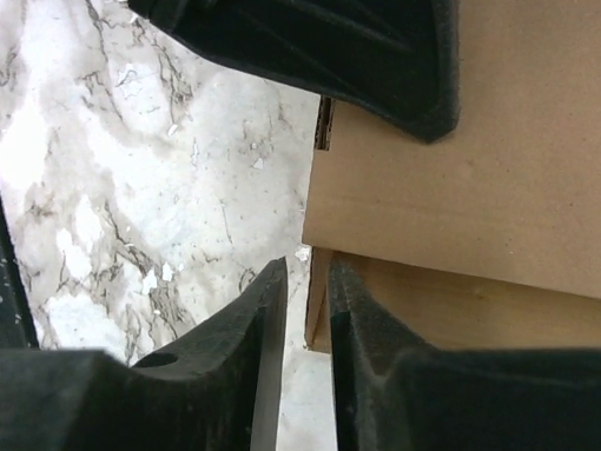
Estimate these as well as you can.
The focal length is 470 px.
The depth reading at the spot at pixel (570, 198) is 0.13 meters.
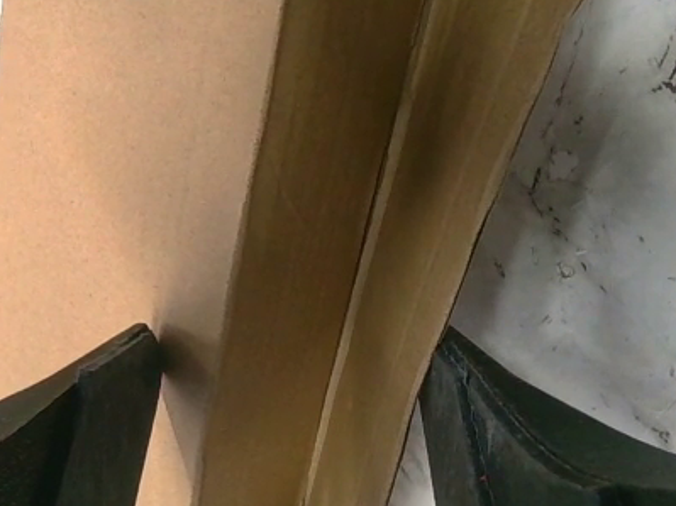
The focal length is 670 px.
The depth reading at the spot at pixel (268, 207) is 0.13 meters.
